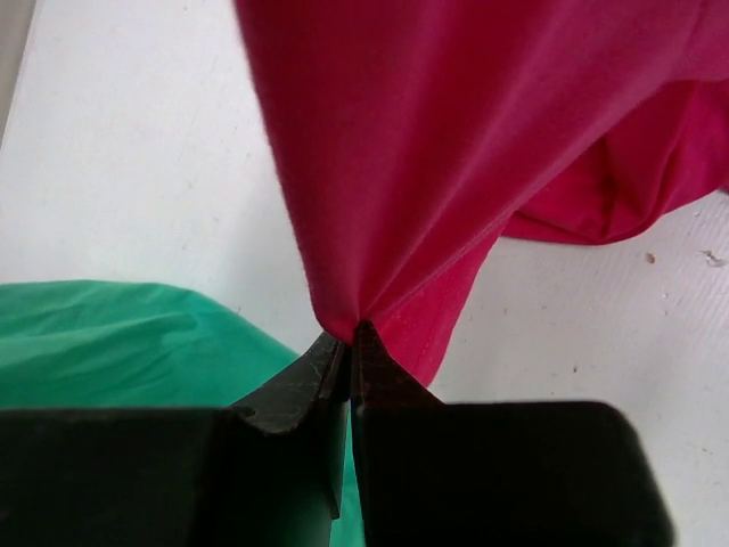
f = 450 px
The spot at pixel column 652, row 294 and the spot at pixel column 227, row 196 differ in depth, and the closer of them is the spot at pixel column 652, row 294.
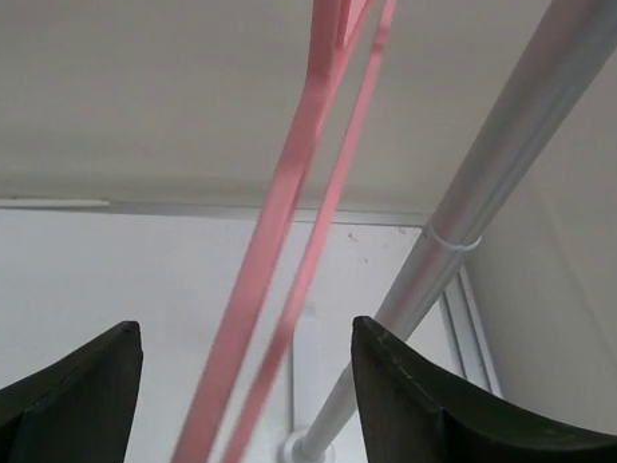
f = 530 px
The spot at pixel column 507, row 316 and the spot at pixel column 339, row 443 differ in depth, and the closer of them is the spot at pixel column 339, row 443.
